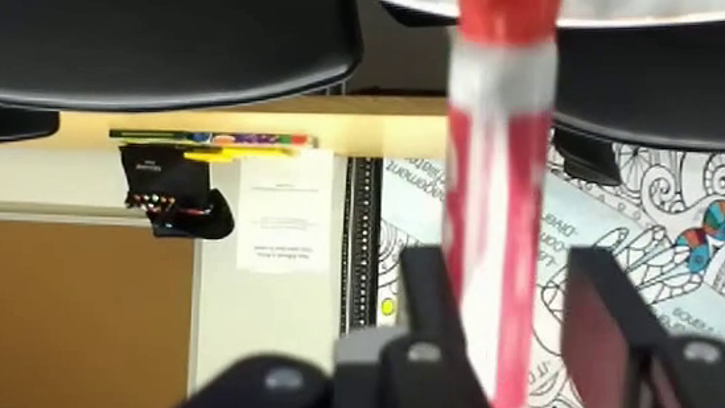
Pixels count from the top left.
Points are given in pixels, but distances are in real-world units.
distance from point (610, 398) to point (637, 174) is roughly 2263mm
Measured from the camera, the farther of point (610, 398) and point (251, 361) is point (610, 398).
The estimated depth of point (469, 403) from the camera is 115mm.
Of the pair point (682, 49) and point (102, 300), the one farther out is point (102, 300).
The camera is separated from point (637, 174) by 2318mm.
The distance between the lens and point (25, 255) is 2422mm.
